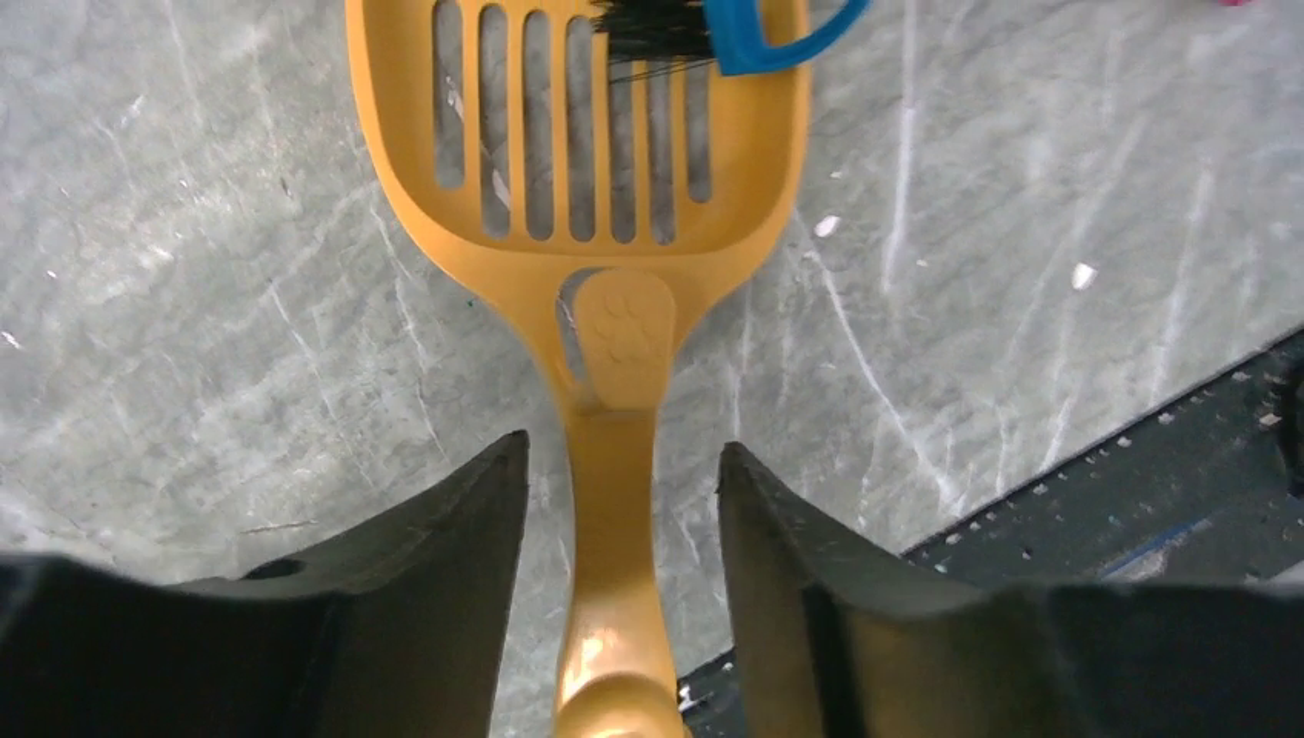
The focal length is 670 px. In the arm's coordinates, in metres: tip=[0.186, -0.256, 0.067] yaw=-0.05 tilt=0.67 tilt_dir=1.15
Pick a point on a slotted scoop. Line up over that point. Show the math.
Slotted scoop: pixel (623, 329)
Where the gripper would land: (623, 450)
Offset right in the picture ≈ -0.003 m
Offset up in the picture ≈ 0.031 m
Picture right, in the arm's axes = (cos(yaw), sin(yaw)) = (cos(-0.05), sin(-0.05)) = (0.999, -0.050)
Picture up, in the arm's axes = (-sin(yaw), cos(yaw)) = (0.050, 0.999)
Move = offset right × picture right + offset up × picture up = -0.003 × (0.999, -0.050) + 0.031 × (0.050, 0.999) = (-0.001, 0.031) m
New position = tip + move = (0.186, -0.256) + (-0.001, 0.031) = (0.185, -0.225) m
Length of the move = √((-0.001)² + 0.031²) = 0.031 m
Lined up before the move (within 0.02 m)? 0.031 ≥ 0.02, so no
